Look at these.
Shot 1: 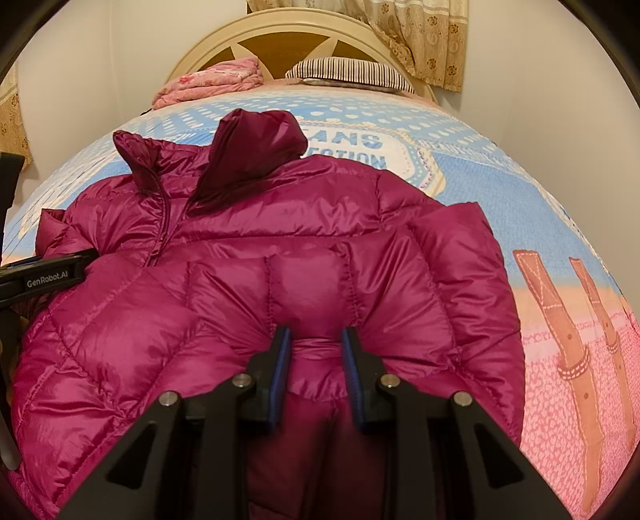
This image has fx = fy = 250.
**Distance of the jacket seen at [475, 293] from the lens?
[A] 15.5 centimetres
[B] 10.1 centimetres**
[B]

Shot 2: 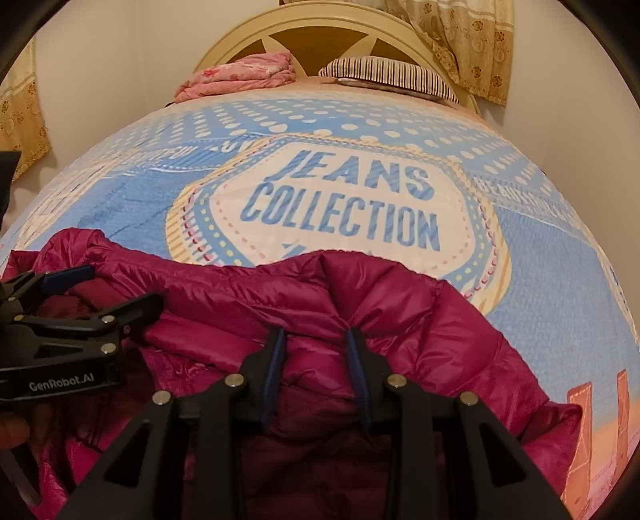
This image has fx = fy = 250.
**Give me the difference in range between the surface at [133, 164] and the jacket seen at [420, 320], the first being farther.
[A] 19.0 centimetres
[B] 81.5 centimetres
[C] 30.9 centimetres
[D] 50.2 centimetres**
[A]

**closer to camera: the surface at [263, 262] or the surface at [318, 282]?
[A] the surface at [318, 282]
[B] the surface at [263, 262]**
[A]

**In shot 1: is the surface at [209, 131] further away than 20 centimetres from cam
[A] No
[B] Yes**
[B]

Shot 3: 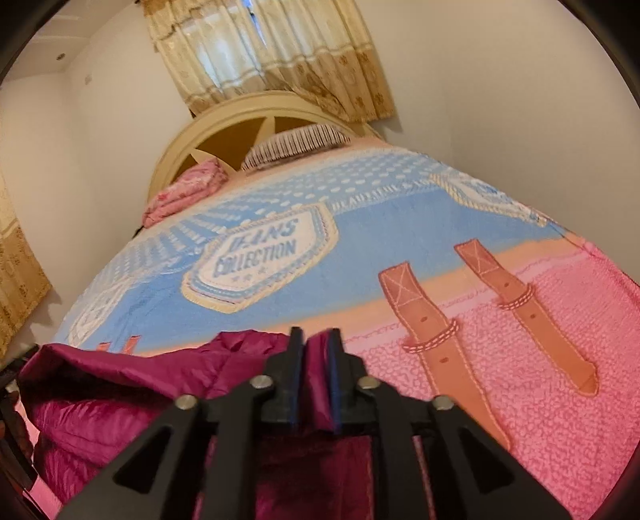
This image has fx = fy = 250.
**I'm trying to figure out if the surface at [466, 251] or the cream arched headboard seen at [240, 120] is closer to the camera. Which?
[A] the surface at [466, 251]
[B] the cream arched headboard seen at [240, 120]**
[A]

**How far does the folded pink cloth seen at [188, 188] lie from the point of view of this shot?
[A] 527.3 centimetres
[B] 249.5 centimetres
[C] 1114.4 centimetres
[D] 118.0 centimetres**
[D]

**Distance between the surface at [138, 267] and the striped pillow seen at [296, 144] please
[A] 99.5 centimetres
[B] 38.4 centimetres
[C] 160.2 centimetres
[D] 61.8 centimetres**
[A]

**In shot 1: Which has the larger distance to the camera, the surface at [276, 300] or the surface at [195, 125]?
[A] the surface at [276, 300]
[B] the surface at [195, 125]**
[B]

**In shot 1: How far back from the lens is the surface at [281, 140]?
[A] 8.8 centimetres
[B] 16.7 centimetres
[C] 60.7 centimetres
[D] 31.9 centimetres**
[B]

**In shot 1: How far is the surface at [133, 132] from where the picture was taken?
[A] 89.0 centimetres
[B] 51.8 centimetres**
[B]

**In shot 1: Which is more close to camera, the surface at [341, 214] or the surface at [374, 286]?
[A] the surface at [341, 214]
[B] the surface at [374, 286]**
[B]

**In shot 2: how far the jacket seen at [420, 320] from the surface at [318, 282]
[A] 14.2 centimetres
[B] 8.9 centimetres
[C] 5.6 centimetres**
[C]

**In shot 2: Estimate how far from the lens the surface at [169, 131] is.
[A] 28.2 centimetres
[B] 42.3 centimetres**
[B]

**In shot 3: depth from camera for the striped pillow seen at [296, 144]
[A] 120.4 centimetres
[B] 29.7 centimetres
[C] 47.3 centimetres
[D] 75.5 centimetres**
[A]

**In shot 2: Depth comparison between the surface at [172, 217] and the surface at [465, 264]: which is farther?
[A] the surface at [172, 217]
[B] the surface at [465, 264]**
[A]

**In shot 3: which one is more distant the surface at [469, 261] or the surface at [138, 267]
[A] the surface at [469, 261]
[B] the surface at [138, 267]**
[B]

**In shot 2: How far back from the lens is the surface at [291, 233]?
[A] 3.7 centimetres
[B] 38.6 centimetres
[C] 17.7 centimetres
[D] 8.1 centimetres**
[C]

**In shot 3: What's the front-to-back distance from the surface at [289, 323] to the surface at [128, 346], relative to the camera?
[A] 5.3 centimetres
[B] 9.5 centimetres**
[A]

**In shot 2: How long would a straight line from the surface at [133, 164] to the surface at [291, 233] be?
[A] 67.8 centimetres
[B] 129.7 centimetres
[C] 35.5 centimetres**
[C]

